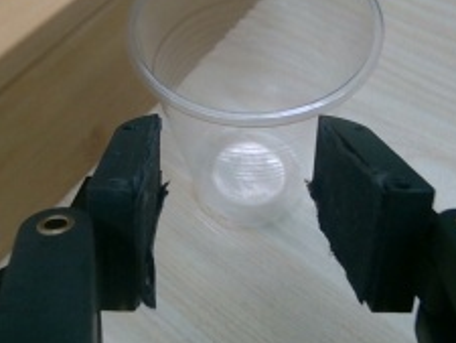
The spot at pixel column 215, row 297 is 0.0 cm above the work surface.
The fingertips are 8.5 cm off the work surface.
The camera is 18.3 cm above the work surface.
